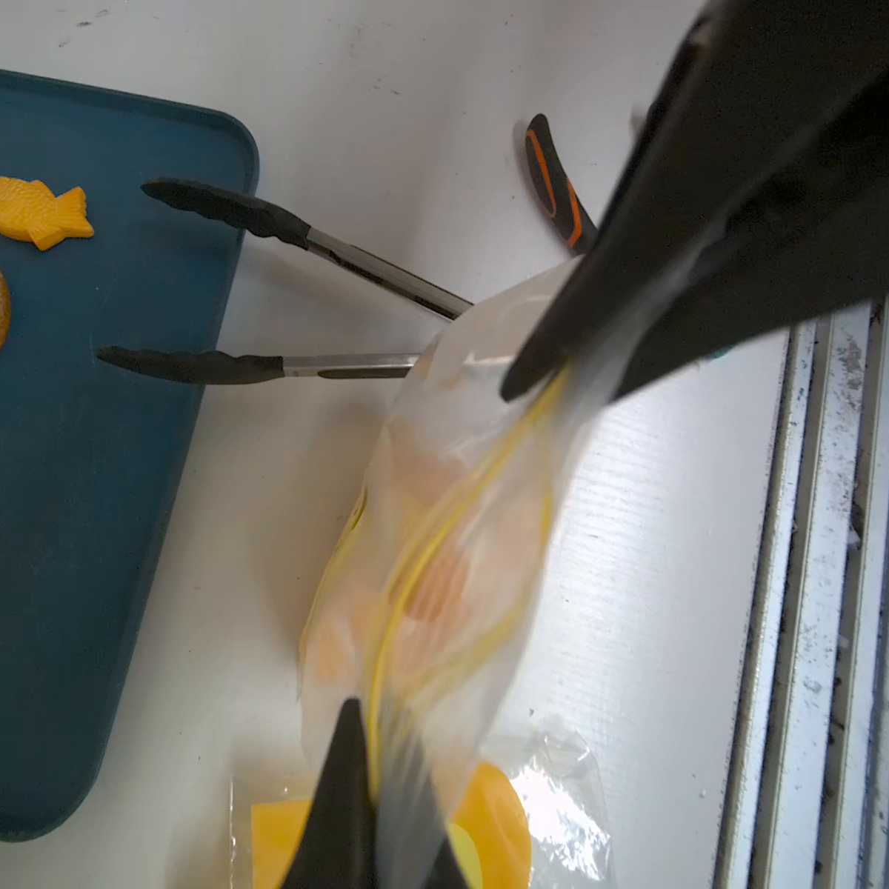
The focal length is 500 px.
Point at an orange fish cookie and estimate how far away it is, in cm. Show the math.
Pixel: (20, 208)
Endpoints: (31, 241), (41, 181)
Span in the image = sqrt((41 - 31)^2 + (241 - 181)^2) = 61 px
Real span ≈ 3.5 cm
Distance from the camera = focal length * real span / span in the image = 500 * 3.5 / 61 = 28.7 cm
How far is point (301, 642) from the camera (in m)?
0.251
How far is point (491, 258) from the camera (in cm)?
29.6
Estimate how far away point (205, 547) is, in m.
0.264
